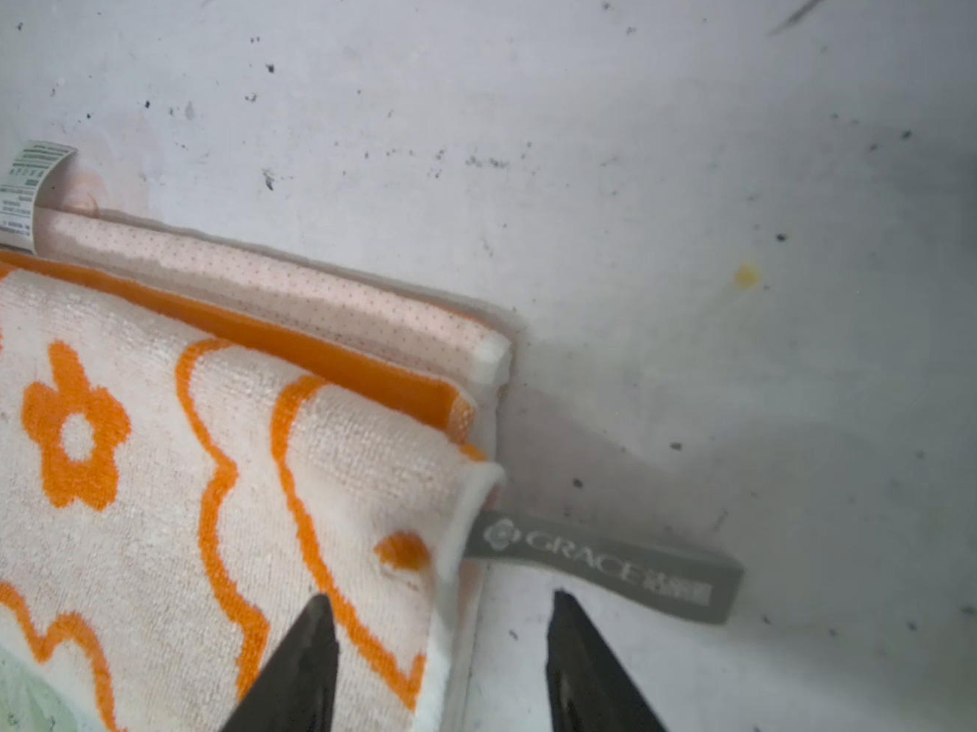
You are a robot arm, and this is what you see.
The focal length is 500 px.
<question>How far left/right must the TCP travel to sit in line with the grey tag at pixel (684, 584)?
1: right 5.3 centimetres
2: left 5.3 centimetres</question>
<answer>1: right 5.3 centimetres</answer>
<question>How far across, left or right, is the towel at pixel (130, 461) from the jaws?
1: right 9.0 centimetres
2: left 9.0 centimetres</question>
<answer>2: left 9.0 centimetres</answer>
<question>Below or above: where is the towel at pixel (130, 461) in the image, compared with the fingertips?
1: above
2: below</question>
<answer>1: above</answer>
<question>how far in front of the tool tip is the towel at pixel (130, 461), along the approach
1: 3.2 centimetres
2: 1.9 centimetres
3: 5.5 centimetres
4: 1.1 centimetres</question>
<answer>3: 5.5 centimetres</answer>
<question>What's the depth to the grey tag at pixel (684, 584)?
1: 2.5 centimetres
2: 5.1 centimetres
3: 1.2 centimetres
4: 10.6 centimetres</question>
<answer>4: 10.6 centimetres</answer>
